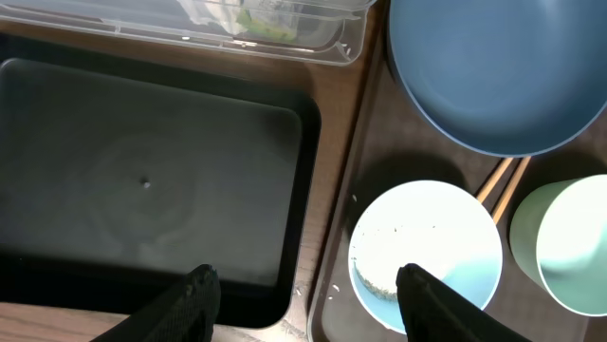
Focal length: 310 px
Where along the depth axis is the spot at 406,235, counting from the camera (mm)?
280 mm
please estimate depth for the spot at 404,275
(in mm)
93 mm
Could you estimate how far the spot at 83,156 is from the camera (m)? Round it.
0.26 m
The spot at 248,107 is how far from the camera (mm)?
271 mm
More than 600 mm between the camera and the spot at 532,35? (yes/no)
No
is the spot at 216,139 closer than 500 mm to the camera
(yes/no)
Yes
